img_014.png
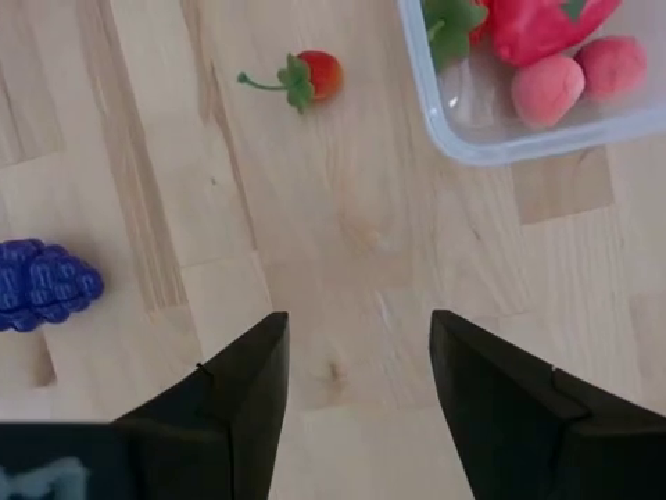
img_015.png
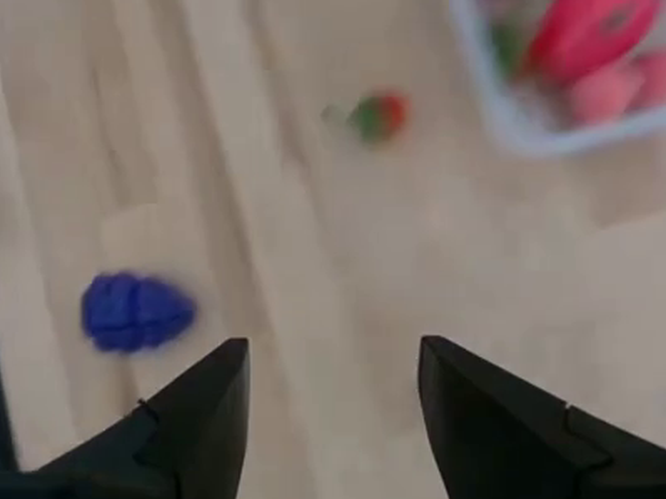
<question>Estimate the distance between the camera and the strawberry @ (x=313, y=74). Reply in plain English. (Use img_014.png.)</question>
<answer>Relative to the camera, the strawberry @ (x=313, y=74) sits at a depth of 22 centimeters.</answer>
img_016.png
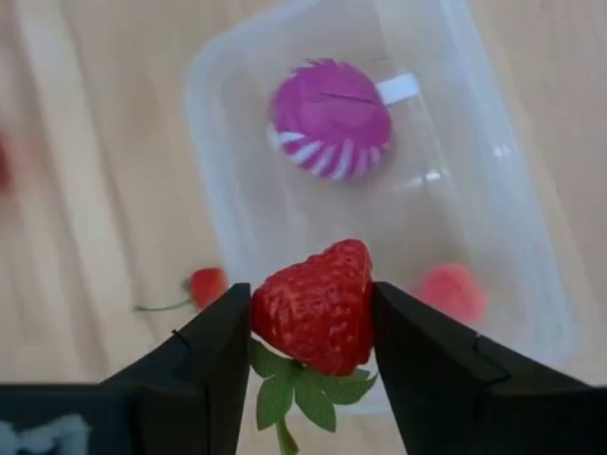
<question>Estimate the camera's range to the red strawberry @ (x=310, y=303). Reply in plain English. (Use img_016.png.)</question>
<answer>The red strawberry @ (x=310, y=303) has a depth from the camera of 9 centimeters.</answer>
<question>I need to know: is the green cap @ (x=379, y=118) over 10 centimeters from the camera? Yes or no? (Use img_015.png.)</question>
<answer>yes</answer>
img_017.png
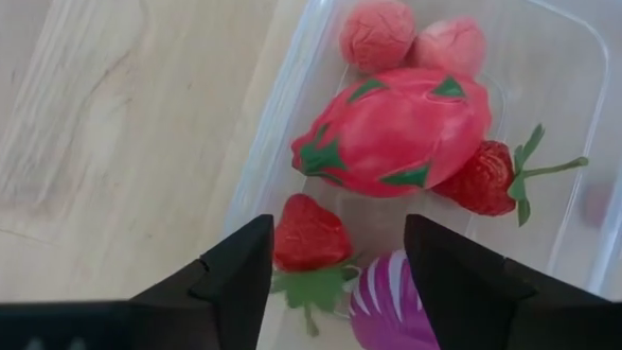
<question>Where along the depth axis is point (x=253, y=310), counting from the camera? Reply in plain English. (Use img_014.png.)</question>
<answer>Point (x=253, y=310) has a depth from the camera of 25 centimeters.</answer>
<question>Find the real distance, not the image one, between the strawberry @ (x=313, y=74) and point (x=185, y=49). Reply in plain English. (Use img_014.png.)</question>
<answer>The actual distance between the strawberry @ (x=313, y=74) and point (x=185, y=49) is close to 8 centimeters.</answer>
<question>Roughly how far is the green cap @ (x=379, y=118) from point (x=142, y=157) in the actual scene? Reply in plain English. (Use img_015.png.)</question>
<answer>As the crow flies, the green cap @ (x=379, y=118) to point (x=142, y=157) is 15 centimeters.</answer>
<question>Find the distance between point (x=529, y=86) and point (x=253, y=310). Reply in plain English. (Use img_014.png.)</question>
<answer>Measured in 3D, the distance from point (x=529, y=86) to point (x=253, y=310) is 18 centimeters.</answer>
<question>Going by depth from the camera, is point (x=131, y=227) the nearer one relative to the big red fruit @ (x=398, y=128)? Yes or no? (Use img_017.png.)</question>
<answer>no</answer>
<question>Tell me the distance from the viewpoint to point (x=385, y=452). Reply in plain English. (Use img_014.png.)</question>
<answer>The range from the camera to point (x=385, y=452) is 26 centimeters.</answer>
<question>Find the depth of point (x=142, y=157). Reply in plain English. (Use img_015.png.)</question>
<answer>From where the picture was taken, point (x=142, y=157) is about 34 centimeters away.</answer>
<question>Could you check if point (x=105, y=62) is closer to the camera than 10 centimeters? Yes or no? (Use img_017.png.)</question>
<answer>no</answer>
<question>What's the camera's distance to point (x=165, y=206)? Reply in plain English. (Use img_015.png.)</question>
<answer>By my estimate, point (x=165, y=206) is 33 centimeters from the camera.</answer>
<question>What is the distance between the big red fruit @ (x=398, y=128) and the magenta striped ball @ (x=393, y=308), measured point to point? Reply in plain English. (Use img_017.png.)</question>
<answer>The estimated distance from the magenta striped ball @ (x=393, y=308) to the big red fruit @ (x=398, y=128) is 6 centimeters.</answer>
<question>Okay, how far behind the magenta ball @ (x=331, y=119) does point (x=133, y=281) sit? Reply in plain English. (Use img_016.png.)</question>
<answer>From the viewpoint, point (x=133, y=281) is farther than the magenta ball @ (x=331, y=119) by approximately 9 centimeters.</answer>
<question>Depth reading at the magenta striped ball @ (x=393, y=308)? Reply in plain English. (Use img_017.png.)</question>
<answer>The camera is separated from the magenta striped ball @ (x=393, y=308) by 12 centimeters.</answer>
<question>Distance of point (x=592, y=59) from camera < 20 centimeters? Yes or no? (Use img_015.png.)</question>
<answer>no</answer>
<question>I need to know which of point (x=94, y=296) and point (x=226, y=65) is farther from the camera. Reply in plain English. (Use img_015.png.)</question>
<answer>As for point (x=94, y=296) and point (x=226, y=65), the farther away is point (x=226, y=65).</answer>
